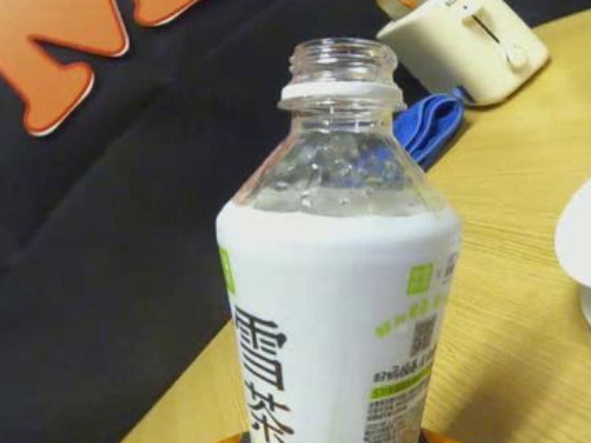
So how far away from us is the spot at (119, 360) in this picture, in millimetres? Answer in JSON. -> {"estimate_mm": 608}
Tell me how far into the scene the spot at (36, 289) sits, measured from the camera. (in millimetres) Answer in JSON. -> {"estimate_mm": 564}
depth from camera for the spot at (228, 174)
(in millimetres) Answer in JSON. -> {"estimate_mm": 638}
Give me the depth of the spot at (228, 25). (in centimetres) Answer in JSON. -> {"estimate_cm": 60.2}
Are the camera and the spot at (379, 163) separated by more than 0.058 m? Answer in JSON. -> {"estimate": true}
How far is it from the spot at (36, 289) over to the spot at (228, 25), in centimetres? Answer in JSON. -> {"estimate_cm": 52.2}
